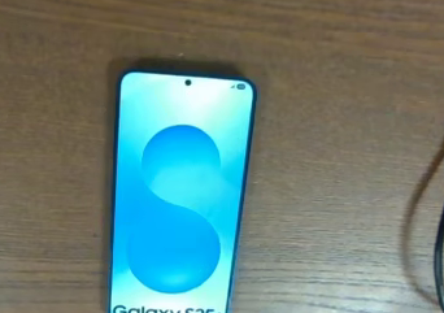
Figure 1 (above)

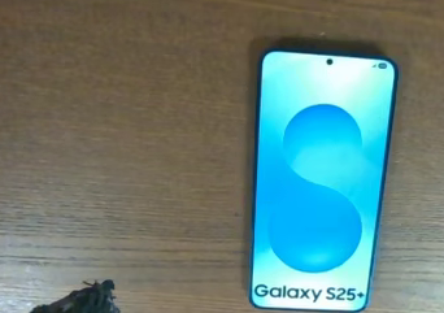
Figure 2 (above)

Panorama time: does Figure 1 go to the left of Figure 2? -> No
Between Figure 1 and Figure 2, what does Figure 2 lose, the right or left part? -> Right
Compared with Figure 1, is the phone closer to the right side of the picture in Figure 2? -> Yes
